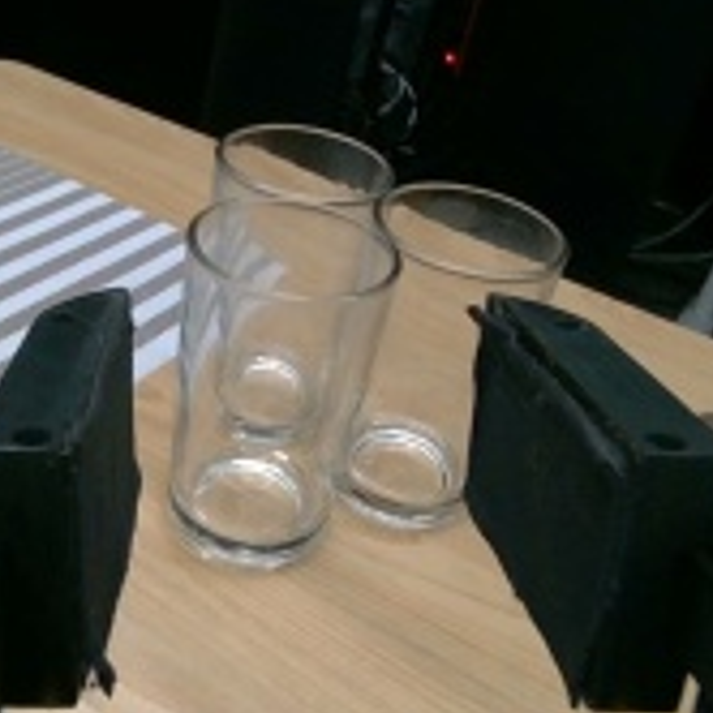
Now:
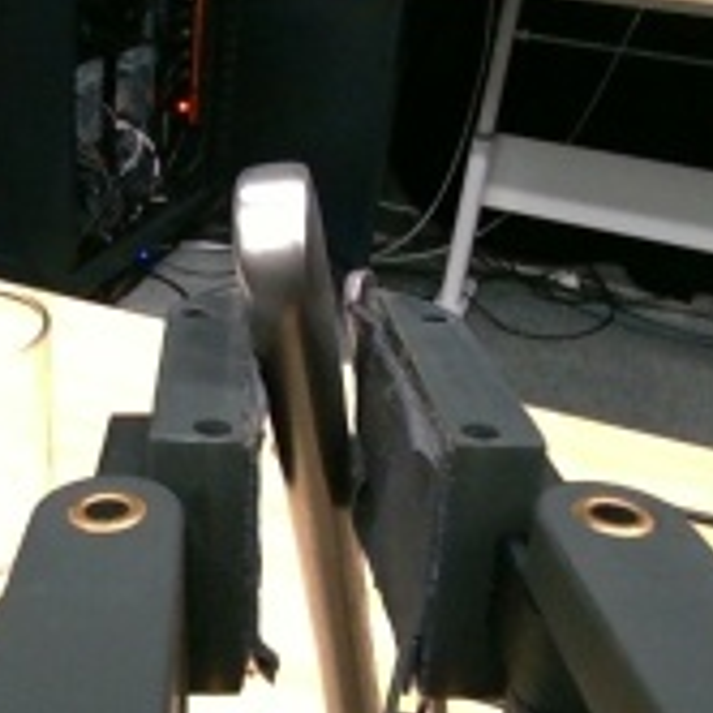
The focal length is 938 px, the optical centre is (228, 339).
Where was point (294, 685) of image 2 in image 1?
out of view
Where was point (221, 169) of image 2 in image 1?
[475, 130]
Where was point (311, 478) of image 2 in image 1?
moved
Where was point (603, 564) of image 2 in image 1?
on the gripper
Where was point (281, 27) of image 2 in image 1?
out of view
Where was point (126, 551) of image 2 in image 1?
on the gripper
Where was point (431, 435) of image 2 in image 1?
on the gripper
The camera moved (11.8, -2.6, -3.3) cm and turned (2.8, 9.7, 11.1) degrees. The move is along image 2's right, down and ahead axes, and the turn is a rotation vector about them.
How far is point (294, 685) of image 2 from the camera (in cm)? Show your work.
In image 1: out of view, so can't triangulate
Depth ≈ 34.6 cm
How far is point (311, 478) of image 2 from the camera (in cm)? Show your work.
In image 1: it moved, so can't triangulate
Depth ≈ 9.7 cm
